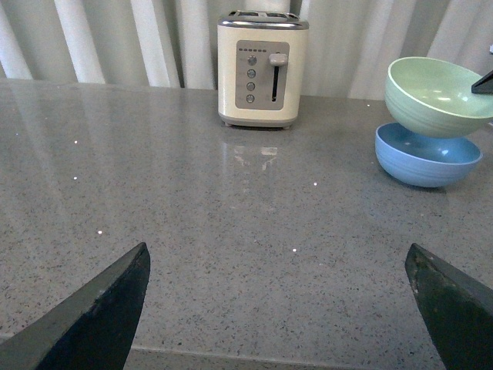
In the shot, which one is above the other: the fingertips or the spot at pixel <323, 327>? The fingertips.
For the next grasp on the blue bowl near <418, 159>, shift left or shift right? Right.
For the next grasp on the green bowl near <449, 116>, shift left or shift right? Right.
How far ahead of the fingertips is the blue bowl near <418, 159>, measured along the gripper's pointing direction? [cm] About 25.6 cm.
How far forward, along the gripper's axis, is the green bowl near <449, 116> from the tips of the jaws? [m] About 0.254 m.
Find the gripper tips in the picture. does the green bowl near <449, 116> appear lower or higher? Higher.
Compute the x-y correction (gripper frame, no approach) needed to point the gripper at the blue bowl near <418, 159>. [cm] Right 19.8 cm and down 8.3 cm.
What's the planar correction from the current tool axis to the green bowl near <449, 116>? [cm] Right 21.6 cm and down 2.9 cm.
